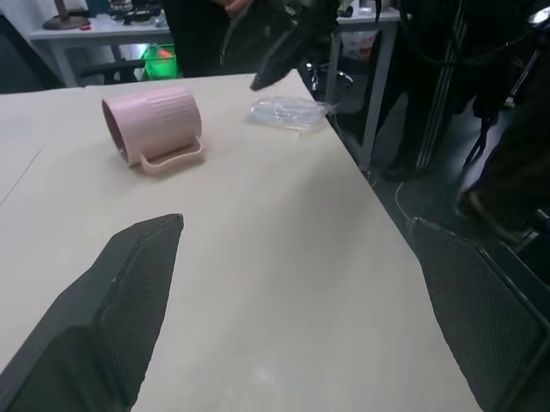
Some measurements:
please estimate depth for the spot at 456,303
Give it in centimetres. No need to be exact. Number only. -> 8
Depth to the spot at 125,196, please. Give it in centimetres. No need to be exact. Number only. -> 40
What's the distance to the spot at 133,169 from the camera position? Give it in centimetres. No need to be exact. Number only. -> 45
